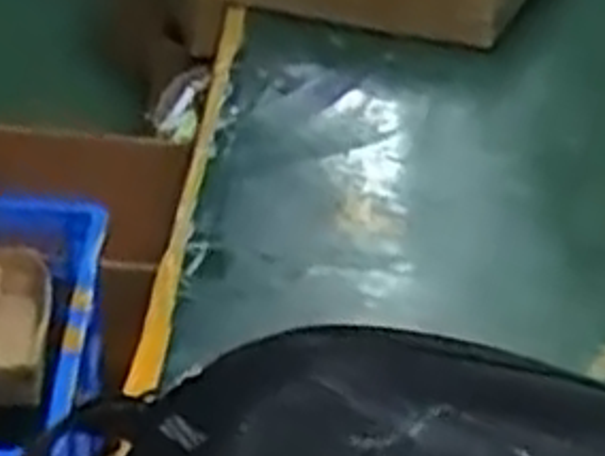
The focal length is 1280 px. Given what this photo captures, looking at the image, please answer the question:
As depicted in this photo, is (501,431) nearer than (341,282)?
Yes

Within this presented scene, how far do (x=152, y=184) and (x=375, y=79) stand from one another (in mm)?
738

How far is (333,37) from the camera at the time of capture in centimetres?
105.6

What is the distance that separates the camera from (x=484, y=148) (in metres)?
0.906

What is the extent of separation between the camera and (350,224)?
0.808 metres

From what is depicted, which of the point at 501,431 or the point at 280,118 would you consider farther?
the point at 280,118

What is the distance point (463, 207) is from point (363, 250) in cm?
8.0

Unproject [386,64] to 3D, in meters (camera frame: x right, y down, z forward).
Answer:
(0.066, -0.127, 1.010)

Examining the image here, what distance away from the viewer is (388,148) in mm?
904

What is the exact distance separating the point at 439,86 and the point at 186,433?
19.66 inches

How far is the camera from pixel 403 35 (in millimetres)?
1060

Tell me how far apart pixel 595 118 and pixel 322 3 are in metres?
0.254

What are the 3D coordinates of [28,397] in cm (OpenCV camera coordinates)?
(-25.2, 15.7, 118.9)

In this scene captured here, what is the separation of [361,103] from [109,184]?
0.801 m

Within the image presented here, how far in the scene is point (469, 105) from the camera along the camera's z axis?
96.5cm

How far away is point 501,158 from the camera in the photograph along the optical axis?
89.3cm

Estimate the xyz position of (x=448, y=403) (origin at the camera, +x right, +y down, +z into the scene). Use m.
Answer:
(0.062, 0.074, 0.536)

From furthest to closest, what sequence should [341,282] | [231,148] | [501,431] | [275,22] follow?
[275,22]
[231,148]
[341,282]
[501,431]

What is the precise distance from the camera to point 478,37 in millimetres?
1036

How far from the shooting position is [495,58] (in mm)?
1035

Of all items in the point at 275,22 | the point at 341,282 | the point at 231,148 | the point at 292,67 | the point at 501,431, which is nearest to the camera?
the point at 501,431

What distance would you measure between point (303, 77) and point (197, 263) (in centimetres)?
26.8

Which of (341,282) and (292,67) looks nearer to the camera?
(341,282)
